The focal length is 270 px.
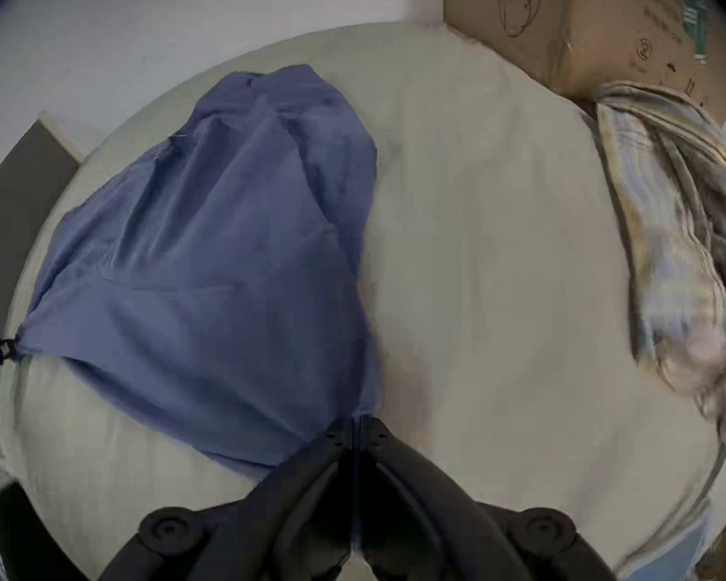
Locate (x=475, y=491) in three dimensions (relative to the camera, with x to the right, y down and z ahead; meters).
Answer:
(0.051, 0.087, 0.088)

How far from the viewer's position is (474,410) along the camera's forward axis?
0.105 meters

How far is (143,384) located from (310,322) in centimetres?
12.6

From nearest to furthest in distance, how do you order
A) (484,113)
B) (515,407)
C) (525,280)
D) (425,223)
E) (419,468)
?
(419,468) < (515,407) < (525,280) < (425,223) < (484,113)

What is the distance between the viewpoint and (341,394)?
0.121 m

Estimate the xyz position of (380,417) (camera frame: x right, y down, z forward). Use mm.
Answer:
(8, 57, 110)

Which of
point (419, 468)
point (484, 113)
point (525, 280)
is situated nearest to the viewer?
point (419, 468)

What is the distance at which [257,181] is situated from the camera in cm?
18.3

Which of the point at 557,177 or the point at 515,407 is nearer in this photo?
the point at 515,407

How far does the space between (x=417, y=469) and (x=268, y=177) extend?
0.202m

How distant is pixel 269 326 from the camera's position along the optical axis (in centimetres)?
13.7

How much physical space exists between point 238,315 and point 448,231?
0.429 feet

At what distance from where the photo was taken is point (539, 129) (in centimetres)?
18.9

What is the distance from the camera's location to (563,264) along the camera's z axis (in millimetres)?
129

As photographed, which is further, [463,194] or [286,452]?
[463,194]

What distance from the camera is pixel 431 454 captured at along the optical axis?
0.099 m

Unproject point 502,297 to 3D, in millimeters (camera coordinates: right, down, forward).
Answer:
(73, 3, 126)

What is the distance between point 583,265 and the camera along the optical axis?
12.7 centimetres

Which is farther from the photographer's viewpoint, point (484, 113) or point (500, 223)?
point (484, 113)

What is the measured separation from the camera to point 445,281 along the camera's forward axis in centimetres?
13.5

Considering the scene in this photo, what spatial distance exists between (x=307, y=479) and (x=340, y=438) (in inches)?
1.01

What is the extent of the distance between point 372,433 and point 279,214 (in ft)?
0.465

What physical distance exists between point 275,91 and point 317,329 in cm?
27.6
